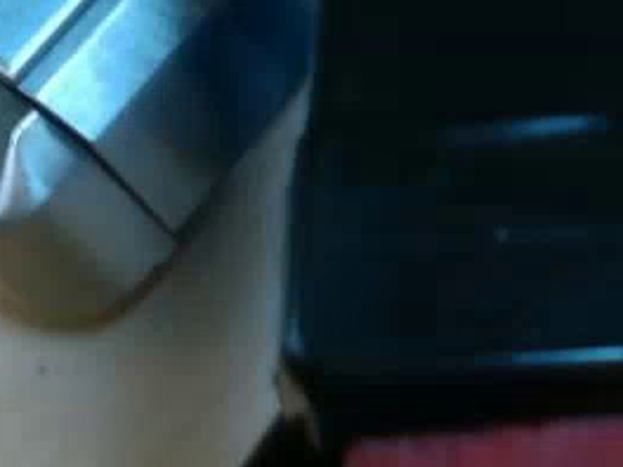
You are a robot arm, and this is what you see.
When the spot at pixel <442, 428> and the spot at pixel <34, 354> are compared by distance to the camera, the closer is the spot at pixel <442, 428>.
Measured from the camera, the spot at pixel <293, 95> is 28 cm away.
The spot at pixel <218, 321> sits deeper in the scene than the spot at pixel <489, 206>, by 19 cm.
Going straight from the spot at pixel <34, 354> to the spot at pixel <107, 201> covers 5 cm.
